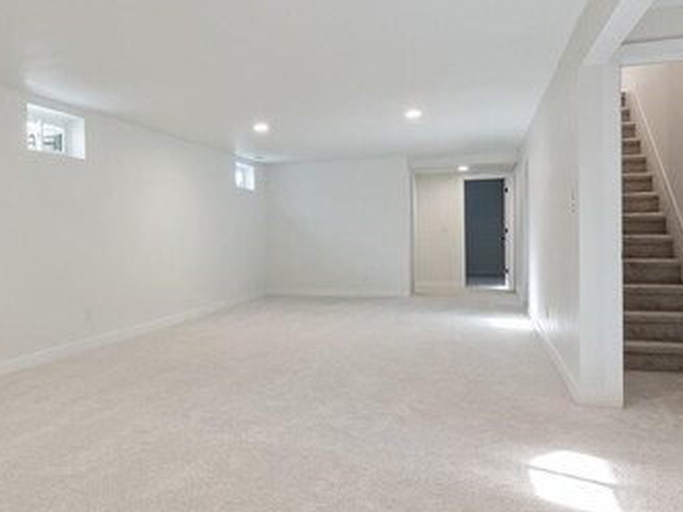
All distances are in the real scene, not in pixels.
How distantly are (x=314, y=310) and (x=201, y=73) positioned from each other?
437 centimetres

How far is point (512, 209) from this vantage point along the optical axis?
10.9 m

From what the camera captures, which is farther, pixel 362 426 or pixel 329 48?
pixel 329 48

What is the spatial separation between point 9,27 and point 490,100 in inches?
168

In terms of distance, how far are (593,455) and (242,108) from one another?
4.24m

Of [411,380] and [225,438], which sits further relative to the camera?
[411,380]

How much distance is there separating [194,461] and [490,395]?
210 cm

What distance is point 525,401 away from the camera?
13.0 ft

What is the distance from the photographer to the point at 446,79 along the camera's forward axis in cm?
511

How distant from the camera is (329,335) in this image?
20.7 feet

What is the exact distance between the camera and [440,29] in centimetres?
385

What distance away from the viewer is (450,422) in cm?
349

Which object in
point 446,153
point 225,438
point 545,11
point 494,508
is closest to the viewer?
point 494,508

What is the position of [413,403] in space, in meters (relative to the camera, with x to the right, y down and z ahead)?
(0.42, 0.91, 3.85)

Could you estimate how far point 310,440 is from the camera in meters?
3.10

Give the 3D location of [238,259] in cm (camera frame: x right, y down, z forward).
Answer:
(-163, 5, 916)

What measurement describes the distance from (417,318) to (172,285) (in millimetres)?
2998

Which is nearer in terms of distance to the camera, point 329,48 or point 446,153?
point 329,48

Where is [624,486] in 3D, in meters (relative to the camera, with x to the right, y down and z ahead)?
(1.13, 0.95, 2.69)

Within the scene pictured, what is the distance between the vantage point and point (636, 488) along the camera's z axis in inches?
105

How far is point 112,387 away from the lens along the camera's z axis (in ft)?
13.4

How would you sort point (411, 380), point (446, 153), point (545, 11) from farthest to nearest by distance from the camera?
point (446, 153) > point (411, 380) > point (545, 11)

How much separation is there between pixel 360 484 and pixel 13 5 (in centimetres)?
295
